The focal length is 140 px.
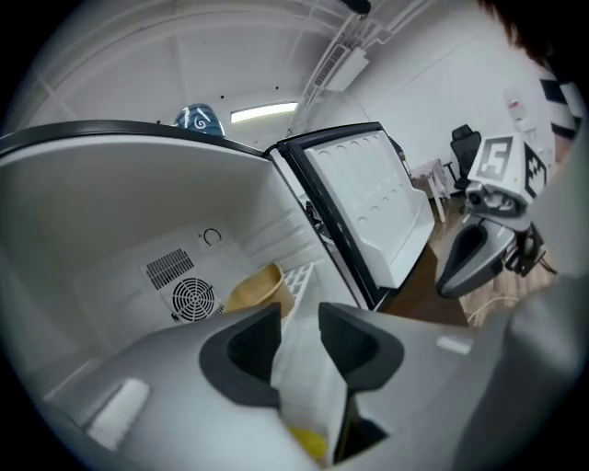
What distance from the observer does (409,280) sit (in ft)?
1.143

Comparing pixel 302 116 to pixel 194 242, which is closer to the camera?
pixel 194 242

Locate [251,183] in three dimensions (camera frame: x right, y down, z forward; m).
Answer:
(-0.097, -0.110, 0.280)

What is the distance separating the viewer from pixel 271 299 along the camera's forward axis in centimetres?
17.4

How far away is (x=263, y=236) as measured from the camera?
0.332 m

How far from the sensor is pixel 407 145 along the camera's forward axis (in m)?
1.817

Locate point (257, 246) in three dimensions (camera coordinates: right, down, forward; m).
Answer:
(-0.101, 0.029, 0.347)

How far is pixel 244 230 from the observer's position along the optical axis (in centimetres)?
34.4

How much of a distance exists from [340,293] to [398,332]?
0.961 feet

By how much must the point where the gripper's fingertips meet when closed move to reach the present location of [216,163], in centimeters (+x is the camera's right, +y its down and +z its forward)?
(-11.8, -15.2, 5.3)

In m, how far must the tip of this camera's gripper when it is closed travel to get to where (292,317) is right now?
0.097

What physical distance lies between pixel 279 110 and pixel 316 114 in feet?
5.206

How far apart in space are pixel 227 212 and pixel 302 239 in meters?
0.204

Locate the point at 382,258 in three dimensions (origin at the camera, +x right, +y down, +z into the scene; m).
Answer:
(0.181, 0.051, 0.265)

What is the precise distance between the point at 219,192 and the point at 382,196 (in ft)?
1.342

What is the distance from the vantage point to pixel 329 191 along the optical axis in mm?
277

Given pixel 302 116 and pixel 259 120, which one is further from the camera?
pixel 302 116

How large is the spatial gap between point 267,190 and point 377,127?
0.445 m

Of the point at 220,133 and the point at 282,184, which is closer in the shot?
the point at 220,133

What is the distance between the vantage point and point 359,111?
2.291 meters

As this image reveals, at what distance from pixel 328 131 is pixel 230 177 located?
256mm

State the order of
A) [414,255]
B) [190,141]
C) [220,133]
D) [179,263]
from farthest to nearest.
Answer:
[414,255], [179,263], [220,133], [190,141]

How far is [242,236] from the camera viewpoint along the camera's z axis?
352 millimetres

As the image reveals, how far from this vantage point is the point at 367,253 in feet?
0.952

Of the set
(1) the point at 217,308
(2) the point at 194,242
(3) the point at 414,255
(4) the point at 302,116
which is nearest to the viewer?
(1) the point at 217,308

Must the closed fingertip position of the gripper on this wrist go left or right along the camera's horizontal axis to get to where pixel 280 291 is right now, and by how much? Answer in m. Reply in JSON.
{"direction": "left", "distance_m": 0.031}

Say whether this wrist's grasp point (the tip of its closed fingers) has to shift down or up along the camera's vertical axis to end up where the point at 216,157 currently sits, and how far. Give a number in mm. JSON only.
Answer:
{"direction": "up", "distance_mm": 155}
